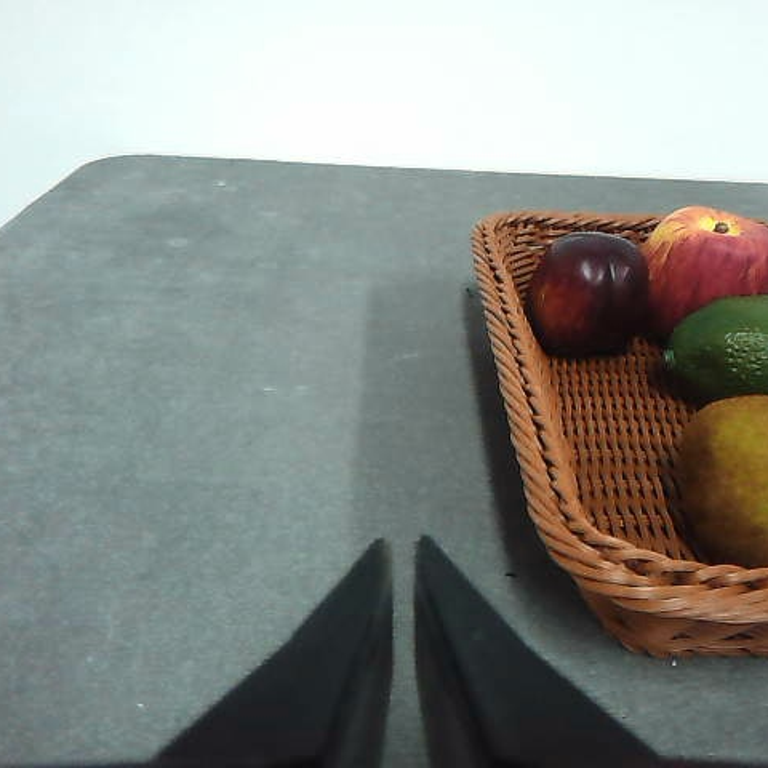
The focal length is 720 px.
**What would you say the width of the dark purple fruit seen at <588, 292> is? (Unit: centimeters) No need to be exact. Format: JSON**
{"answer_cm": 6}

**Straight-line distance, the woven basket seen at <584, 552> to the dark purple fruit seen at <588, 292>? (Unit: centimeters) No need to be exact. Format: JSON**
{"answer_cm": 19}

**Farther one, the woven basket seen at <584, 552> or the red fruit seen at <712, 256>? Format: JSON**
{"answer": "red fruit"}

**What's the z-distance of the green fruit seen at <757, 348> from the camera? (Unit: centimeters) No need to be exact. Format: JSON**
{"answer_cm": 33}

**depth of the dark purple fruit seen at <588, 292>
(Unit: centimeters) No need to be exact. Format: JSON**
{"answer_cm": 37}

